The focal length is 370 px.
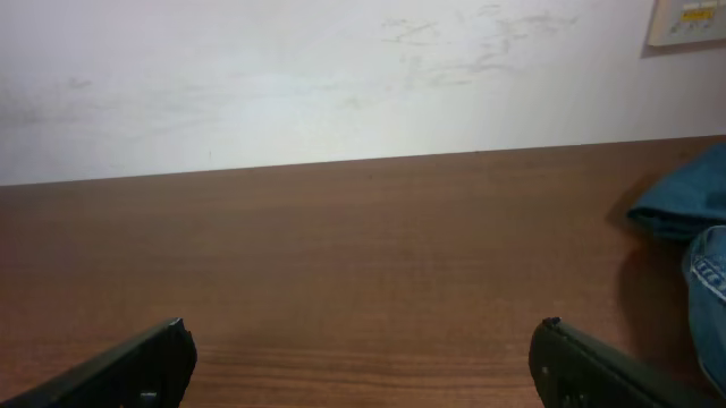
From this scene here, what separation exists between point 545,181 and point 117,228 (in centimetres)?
59.6

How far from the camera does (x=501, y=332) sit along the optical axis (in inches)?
11.50

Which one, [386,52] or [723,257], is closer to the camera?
[723,257]

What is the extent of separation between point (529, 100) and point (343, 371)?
1.594ft

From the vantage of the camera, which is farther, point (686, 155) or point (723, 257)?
point (686, 155)

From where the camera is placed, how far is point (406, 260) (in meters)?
0.39

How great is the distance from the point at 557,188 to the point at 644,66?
243 mm

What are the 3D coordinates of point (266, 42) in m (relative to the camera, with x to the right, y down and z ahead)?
(-0.140, -0.240, 0.549)

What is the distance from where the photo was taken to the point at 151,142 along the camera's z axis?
64.5 cm

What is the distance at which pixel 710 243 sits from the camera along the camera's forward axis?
10.53 inches

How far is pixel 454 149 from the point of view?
2.004 feet

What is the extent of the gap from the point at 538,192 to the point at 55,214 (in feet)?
2.36

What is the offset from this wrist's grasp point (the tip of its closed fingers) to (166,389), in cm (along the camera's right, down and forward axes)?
(-4.5, 0.9, -1.0)

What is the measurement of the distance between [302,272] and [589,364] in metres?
0.33

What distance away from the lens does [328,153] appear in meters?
0.63

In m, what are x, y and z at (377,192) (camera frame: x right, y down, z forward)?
(0.025, -0.015, 0.521)

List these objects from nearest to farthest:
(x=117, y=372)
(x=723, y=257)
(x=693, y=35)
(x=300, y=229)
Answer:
(x=117, y=372), (x=723, y=257), (x=300, y=229), (x=693, y=35)

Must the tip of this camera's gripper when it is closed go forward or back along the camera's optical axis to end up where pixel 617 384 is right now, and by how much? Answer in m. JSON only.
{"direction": "back", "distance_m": 0.030}

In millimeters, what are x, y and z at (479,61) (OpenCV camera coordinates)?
(176, -208, 541)

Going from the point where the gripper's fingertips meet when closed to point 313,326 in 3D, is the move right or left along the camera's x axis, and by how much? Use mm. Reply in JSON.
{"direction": "left", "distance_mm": 40}

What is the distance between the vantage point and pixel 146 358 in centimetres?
7.7

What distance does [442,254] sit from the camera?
386 millimetres

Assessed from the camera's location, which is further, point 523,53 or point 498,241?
point 523,53

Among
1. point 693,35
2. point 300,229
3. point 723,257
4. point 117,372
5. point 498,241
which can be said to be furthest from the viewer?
point 693,35

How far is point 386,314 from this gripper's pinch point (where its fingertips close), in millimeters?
237

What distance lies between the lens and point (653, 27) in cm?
49.9

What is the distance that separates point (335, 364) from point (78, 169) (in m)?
0.67
